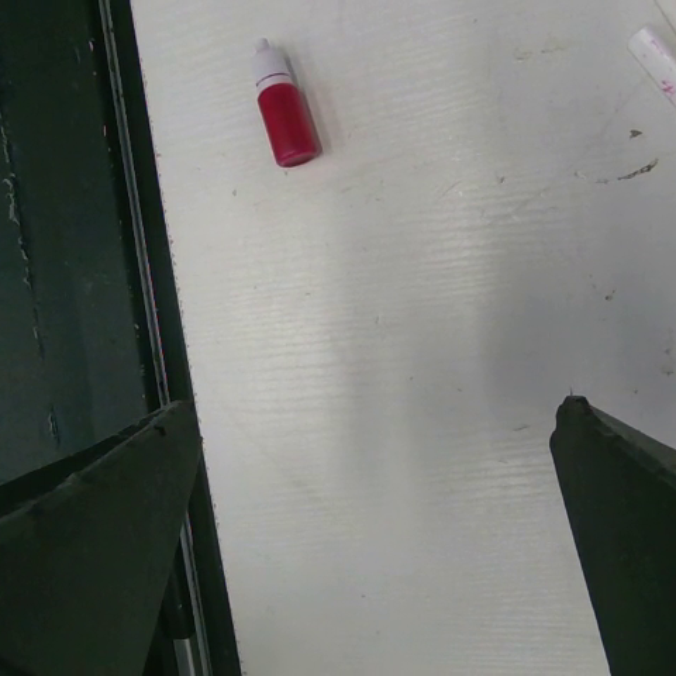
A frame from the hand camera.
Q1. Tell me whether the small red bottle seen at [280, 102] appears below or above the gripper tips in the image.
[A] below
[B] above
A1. B

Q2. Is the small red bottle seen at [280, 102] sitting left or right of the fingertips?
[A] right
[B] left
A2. B

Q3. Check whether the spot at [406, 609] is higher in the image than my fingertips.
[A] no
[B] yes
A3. A

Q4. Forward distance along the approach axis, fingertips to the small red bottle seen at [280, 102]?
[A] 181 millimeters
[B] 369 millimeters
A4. A

